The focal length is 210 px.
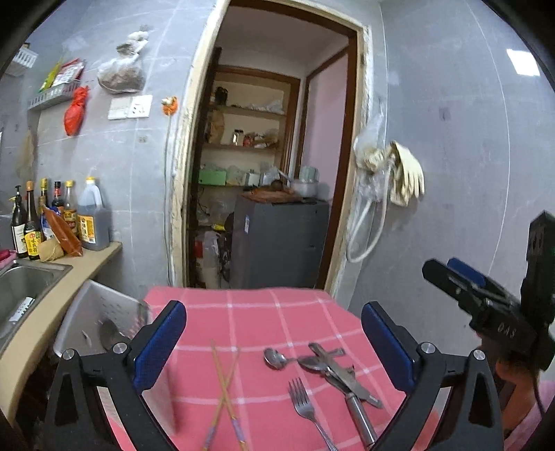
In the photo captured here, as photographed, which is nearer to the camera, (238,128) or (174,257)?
(174,257)

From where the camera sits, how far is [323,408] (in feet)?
0.742

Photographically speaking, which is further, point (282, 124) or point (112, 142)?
point (282, 124)

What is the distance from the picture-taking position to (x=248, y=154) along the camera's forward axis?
198.2cm

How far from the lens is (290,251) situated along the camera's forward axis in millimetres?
1294

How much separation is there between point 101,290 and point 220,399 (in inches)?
8.30

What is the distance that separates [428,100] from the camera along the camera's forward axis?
522 millimetres

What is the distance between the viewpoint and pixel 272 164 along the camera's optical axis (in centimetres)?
208.1

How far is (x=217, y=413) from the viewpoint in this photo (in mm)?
208

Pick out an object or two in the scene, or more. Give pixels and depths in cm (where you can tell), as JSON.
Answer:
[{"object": "steel sink", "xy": [21, 288]}, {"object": "open doorway", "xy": [274, 173]}, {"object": "spoon", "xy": [276, 358], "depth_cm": 31.0}, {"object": "fork", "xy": [305, 406], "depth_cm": 23.1}, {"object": "pink checked cloth", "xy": [264, 312], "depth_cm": 42.1}, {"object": "white perforated basket", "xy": [101, 312], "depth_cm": 17.7}]

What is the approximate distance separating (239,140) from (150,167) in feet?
4.625

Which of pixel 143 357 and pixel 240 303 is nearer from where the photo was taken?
pixel 143 357

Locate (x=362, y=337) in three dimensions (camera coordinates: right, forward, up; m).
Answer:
(0.178, 0.374, -0.192)

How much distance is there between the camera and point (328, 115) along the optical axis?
1.331 m

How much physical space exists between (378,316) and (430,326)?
2.416 feet

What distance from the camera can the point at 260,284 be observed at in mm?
1319

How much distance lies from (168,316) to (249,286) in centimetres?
123.9

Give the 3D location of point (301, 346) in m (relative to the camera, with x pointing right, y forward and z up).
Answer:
(0.049, 0.354, -0.190)
